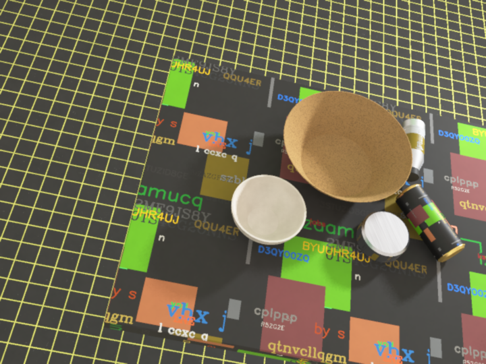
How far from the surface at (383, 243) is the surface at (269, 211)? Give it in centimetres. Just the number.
19.6
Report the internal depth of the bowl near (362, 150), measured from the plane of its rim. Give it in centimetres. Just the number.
6.8
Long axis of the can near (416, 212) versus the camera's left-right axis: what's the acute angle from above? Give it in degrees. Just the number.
61
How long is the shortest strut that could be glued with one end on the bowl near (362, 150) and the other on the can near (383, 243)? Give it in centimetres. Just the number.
2.3
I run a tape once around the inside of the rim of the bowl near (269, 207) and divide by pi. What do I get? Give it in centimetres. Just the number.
11.8
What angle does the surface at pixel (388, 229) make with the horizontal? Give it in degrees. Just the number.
0
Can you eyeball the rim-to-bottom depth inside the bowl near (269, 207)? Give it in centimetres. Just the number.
4.8
